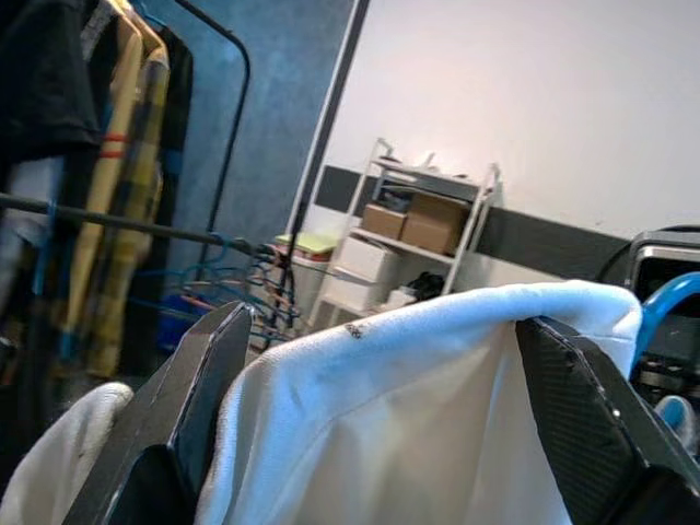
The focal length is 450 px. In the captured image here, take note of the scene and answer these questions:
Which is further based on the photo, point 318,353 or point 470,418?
point 470,418

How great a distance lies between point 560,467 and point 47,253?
800mm

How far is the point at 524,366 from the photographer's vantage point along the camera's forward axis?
0.100 m

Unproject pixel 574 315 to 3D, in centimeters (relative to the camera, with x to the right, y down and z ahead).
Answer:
(5.1, 1.3, 10.3)

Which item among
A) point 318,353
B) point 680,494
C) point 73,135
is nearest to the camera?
point 680,494

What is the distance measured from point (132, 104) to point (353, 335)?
2.561ft

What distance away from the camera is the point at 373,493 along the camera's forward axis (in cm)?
10.2

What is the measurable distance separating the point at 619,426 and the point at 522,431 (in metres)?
0.039

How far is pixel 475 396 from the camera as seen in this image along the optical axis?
0.107 metres

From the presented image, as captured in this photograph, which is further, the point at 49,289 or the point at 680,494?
the point at 49,289

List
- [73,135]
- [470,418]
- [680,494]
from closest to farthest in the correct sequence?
[680,494]
[470,418]
[73,135]

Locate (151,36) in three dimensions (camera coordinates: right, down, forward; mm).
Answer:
(-345, -381, 750)

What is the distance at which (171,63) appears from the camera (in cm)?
80.0

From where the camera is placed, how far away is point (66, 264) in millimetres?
694

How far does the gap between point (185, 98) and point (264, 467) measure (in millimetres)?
868

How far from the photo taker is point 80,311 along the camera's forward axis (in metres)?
0.717

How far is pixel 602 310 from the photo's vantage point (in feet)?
0.346

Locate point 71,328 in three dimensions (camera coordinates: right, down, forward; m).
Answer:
(-0.451, 0.109, 0.703)

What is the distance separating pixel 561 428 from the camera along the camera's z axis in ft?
0.270

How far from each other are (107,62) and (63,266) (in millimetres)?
329

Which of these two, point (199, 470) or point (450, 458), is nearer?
point (199, 470)

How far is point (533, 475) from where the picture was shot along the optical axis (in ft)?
0.330

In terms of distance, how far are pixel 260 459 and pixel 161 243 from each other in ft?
2.741
